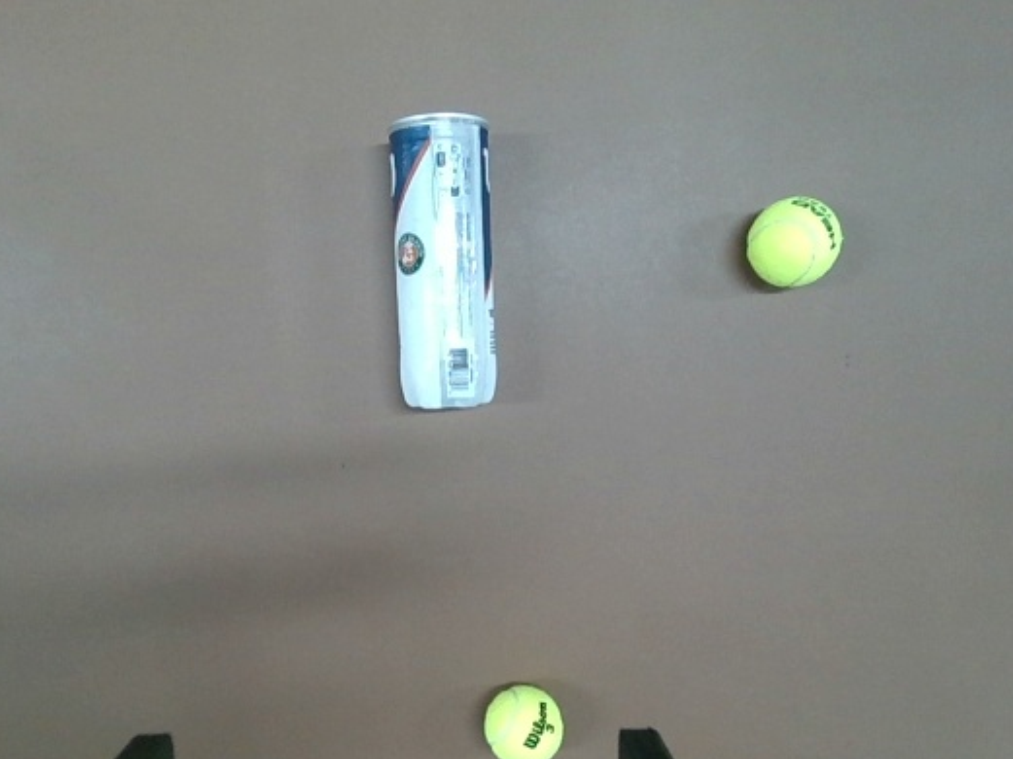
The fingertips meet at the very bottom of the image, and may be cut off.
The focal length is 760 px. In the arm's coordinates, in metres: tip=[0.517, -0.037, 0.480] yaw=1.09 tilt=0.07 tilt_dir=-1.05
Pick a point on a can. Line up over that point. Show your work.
Can: pixel (444, 261)
Going straight down, the gripper lands at: (450, 439)
Gap right in the image ≈ -0.002 m
Gap up in the image ≈ 0.140 m
Image right, in the arm's axes = (cos(yaw), sin(yaw)) = (cos(1.09), sin(1.09)) = (0.462, 0.887)
Image up, in the arm's axes = (-sin(yaw), cos(yaw)) = (-0.887, 0.462)
Move = gap right × image right + gap up × image up = -0.002 × (0.462, 0.887) + 0.140 × (-0.887, 0.462) = (-0.125, 0.063) m
Goal = tip + move = (0.517, -0.037) + (-0.125, 0.063) = (0.392, 0.026) m
Distance to move = √((-0.125)² + 0.063²) = 0.140 m
Lined up before moving (within 0.02 m)? 0.140 ≥ 0.02, so no
